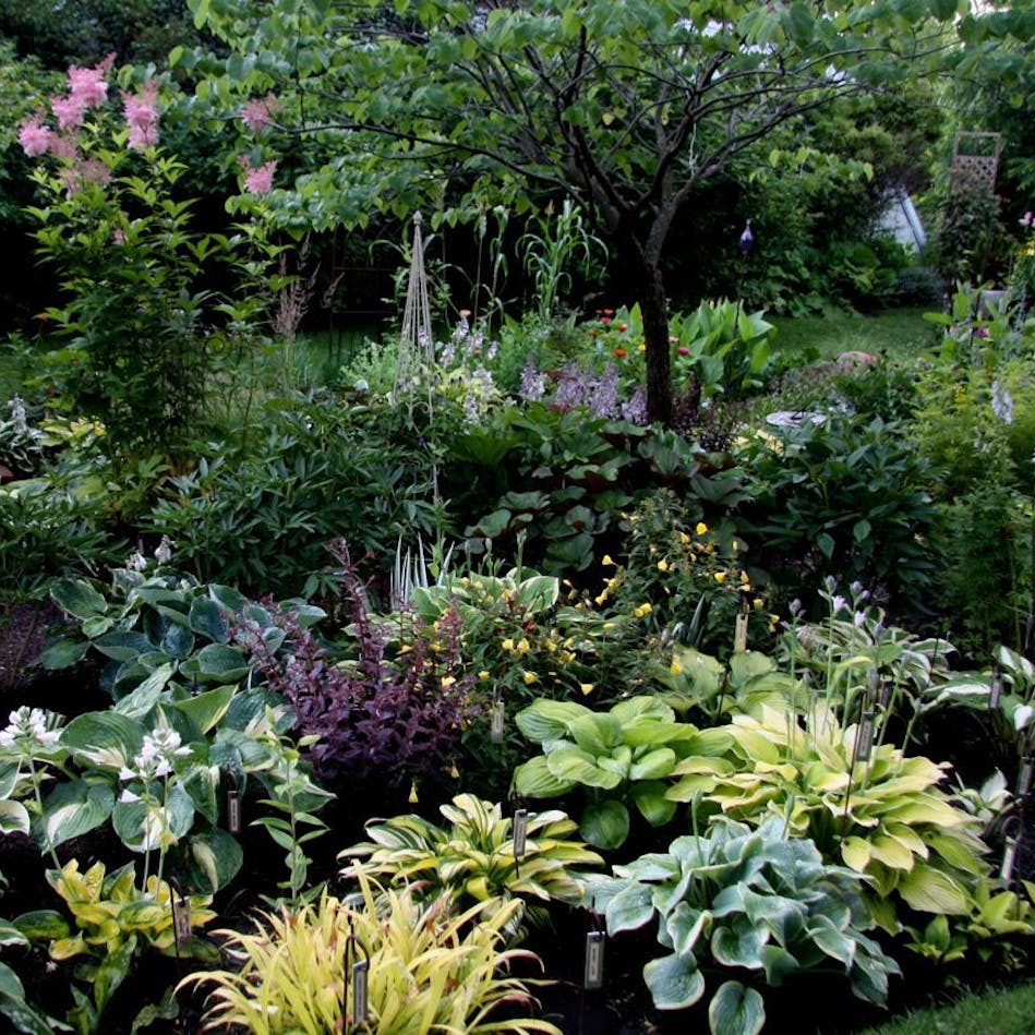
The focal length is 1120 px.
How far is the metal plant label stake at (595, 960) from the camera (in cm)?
211.3
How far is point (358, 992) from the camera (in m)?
1.86
